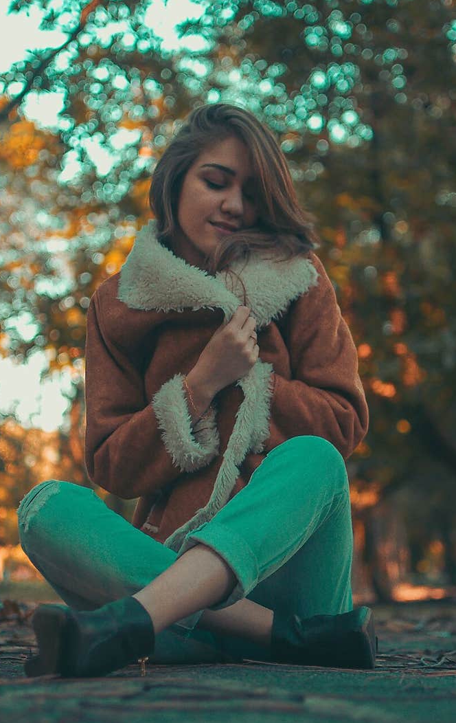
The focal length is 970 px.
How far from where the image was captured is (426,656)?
137 inches

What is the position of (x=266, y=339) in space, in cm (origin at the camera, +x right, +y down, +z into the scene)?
(12, -7, 319)

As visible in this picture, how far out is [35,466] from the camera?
111 ft

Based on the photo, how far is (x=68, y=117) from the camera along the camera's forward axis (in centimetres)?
637

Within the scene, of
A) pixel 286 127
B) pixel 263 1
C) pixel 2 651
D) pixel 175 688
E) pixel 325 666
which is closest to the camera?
pixel 175 688

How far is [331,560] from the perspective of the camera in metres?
2.84

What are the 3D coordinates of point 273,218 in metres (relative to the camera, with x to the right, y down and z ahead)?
(0.16, -0.49, 3.36)

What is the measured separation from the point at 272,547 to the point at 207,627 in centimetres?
36

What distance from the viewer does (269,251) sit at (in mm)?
3311

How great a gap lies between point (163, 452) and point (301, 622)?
66cm

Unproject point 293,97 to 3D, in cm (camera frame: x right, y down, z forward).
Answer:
(74, -299, 1106)

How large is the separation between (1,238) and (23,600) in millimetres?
14160

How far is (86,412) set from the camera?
128 inches

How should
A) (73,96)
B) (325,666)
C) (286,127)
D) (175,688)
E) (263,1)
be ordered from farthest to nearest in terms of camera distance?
(286,127), (263,1), (73,96), (325,666), (175,688)

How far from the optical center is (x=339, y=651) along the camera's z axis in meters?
2.65

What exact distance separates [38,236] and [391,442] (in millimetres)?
10633

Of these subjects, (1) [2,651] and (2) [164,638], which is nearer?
(2) [164,638]

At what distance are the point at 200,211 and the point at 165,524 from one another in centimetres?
111

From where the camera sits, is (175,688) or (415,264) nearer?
(175,688)

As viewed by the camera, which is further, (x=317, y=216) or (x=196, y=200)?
(x=317, y=216)

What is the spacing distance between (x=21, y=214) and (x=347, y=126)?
10.5 m

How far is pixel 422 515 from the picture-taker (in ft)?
82.7

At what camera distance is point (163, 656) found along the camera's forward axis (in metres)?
2.77
